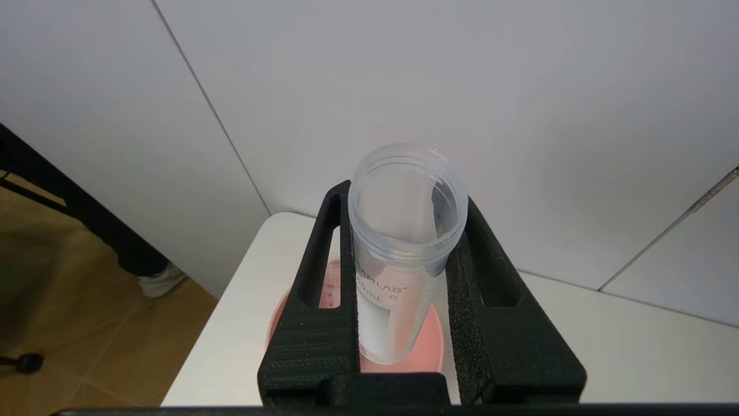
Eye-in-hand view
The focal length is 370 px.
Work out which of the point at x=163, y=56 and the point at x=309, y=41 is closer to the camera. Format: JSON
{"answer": "point at x=309, y=41"}
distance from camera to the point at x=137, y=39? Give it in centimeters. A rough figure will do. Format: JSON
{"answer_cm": 31}
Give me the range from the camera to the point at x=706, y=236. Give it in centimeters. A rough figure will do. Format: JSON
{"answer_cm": 28}
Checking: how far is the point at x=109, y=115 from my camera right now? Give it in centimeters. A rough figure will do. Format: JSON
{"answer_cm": 42}
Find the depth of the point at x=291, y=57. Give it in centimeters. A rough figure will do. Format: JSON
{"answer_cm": 27}
